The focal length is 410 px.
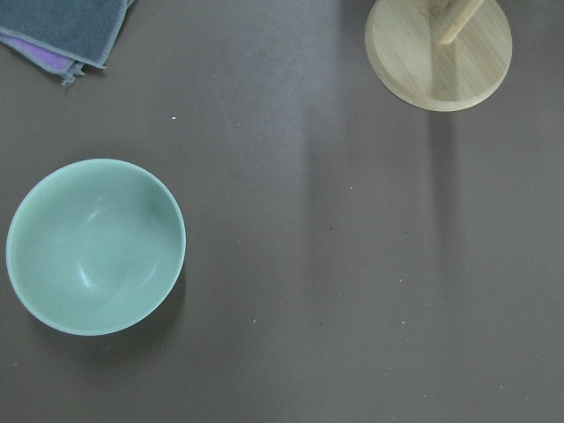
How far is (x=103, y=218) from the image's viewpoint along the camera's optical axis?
36.3 centimetres

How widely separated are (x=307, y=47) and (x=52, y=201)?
27.8cm

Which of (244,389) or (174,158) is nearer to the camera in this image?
(244,389)

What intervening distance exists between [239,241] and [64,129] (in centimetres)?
19.6

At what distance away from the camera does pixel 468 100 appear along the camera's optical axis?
40.1 cm

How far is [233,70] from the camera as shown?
1.328 feet

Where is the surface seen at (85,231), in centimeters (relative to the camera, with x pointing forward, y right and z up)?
(36.0, -17.4, -1.9)

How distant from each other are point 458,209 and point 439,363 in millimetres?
143

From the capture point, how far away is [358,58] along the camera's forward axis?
1.356 feet

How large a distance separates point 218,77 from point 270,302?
224 mm

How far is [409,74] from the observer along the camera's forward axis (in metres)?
0.40

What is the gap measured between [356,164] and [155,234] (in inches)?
7.79

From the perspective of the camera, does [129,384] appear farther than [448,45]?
No

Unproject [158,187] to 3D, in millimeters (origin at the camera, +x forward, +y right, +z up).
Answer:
(326, -100, 18)

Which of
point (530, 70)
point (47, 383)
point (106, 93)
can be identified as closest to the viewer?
point (47, 383)

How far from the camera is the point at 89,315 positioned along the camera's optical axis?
1.073ft

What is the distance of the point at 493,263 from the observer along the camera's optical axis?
1.251 ft

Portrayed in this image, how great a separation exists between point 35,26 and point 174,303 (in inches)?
11.78

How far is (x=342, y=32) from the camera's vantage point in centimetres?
41.8

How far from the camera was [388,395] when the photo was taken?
0.36 metres

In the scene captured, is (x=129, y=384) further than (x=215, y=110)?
No

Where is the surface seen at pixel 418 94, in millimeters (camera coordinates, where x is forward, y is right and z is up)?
(398, 132, 113)

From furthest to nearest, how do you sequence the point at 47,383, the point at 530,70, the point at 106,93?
1. the point at 530,70
2. the point at 106,93
3. the point at 47,383
